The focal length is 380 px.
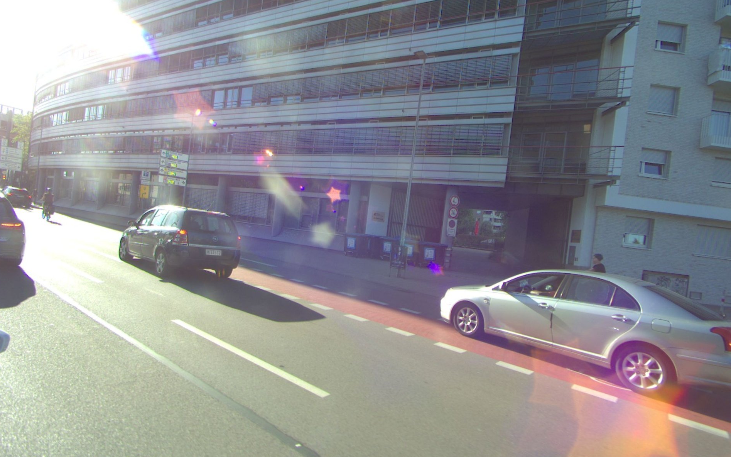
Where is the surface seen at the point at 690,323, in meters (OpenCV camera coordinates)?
(4.07, 1.14, 4.72)

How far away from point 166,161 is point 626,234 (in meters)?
27.5

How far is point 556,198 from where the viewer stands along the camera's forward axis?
65.2ft

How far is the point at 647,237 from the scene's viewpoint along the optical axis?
58.8ft

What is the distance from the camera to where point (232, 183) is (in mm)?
29405

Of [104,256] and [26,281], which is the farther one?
[104,256]

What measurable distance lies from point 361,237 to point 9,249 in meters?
15.6

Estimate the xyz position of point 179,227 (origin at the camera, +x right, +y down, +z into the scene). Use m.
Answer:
(-4.16, -0.03, 8.55)

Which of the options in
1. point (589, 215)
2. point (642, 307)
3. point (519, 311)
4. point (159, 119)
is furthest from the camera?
point (159, 119)

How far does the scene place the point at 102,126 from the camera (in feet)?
124

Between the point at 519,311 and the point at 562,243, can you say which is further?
the point at 562,243

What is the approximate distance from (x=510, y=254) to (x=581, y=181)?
36.7ft

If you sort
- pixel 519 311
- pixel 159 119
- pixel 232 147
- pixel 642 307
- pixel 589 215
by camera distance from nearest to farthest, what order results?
pixel 642 307 < pixel 519 311 < pixel 589 215 < pixel 232 147 < pixel 159 119

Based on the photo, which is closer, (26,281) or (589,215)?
(26,281)

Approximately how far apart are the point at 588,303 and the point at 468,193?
16690mm

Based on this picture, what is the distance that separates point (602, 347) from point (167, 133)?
34430 millimetres

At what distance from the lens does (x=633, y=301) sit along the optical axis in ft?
21.1

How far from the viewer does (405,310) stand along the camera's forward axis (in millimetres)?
8917

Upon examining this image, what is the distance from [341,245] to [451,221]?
6.96 metres

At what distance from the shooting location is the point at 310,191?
1011 inches

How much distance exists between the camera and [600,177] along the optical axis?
16593 mm

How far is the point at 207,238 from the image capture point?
8.58 meters

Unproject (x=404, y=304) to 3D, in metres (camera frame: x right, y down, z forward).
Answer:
(0.99, 1.88, 9.70)
